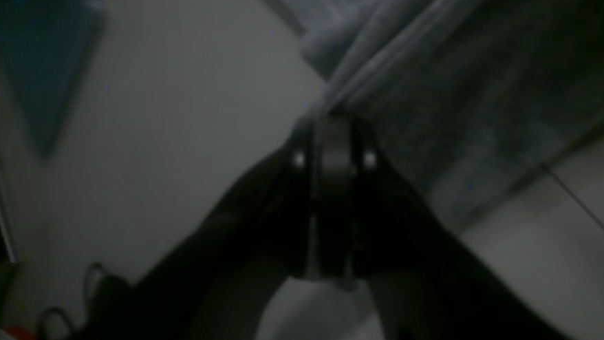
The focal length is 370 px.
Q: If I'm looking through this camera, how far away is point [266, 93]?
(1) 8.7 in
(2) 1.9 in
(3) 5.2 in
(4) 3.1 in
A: (1) 8.7 in
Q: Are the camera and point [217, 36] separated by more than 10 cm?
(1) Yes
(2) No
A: (1) Yes
